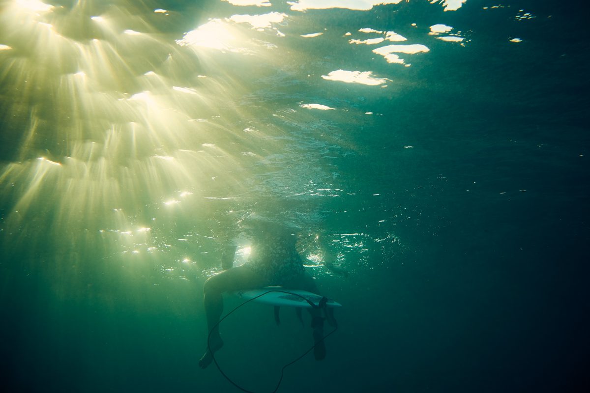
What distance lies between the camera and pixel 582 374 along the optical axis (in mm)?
43594

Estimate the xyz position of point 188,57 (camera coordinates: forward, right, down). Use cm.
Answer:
(570, -234, -306)

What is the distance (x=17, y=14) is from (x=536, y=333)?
312ft

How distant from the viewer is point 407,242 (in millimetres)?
20266

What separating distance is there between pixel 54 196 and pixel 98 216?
104 inches

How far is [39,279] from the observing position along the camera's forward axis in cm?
3303

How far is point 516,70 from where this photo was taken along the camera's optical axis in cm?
664

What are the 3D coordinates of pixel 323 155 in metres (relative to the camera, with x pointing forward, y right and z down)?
(9.27, 1.01, -1.45)

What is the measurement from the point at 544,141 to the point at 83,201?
19970 mm

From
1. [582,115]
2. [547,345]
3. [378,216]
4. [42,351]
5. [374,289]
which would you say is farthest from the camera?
[42,351]

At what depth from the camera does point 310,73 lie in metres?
6.25

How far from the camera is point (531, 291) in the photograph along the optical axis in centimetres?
3547

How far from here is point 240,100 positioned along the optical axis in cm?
683

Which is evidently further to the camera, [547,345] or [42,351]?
[42,351]

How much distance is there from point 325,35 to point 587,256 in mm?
32650

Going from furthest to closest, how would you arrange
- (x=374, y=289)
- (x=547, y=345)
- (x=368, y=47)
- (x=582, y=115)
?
(x=547, y=345), (x=374, y=289), (x=582, y=115), (x=368, y=47)

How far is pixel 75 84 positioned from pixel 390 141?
911cm

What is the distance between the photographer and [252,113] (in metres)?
7.23

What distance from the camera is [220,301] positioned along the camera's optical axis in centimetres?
631

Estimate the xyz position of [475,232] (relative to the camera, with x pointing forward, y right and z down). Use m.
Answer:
(18.62, 12.91, 2.59)

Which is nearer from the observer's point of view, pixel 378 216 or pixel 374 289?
pixel 378 216

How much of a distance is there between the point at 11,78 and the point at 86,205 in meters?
9.04

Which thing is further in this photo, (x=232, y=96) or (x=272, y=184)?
(x=272, y=184)
